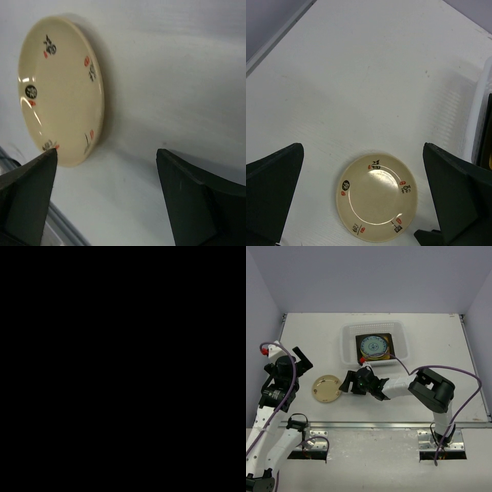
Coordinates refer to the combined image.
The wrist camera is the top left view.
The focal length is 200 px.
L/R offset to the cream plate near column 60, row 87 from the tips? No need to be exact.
left 5 centimetres
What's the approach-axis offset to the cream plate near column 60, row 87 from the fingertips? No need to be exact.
~9 centimetres
